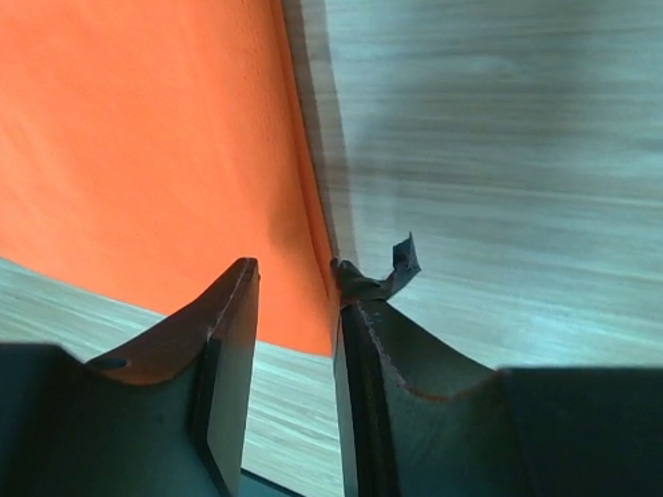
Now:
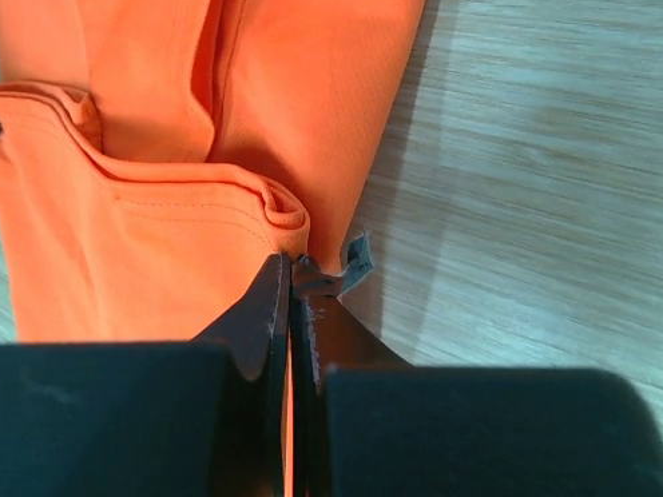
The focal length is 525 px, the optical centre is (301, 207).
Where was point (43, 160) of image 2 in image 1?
out of view
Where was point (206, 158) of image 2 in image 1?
out of view
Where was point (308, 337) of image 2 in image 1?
on the gripper
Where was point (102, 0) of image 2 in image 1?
out of view
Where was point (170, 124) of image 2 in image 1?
out of view
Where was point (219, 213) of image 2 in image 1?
out of view
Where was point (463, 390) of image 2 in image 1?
on the gripper
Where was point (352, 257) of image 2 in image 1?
moved
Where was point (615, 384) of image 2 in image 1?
on the gripper
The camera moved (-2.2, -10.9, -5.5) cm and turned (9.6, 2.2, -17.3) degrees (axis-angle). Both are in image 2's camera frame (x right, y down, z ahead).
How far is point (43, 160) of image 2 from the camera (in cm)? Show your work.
In image 1: out of view, so can't triangulate
Depth ≈ 25.4 cm
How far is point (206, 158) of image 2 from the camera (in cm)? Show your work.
In image 1: out of view, so can't triangulate
Depth ≈ 19.7 cm
